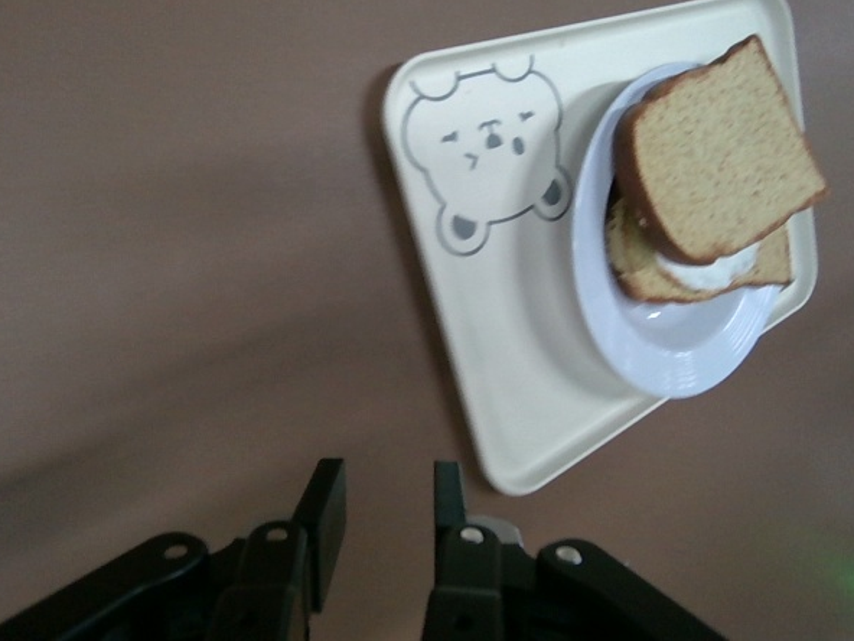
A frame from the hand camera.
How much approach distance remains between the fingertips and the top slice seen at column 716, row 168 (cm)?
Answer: 18 cm.
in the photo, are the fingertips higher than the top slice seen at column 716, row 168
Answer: No.
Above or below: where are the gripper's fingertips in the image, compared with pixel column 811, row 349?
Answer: Below.
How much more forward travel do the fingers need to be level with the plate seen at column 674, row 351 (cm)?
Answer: 23 cm.
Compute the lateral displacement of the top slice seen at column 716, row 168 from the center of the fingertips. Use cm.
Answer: 19 cm to the right.
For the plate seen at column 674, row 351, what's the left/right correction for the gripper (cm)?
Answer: 19 cm to the right.
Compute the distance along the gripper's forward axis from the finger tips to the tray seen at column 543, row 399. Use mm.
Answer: 200 mm.
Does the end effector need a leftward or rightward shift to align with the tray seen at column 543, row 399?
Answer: Right.
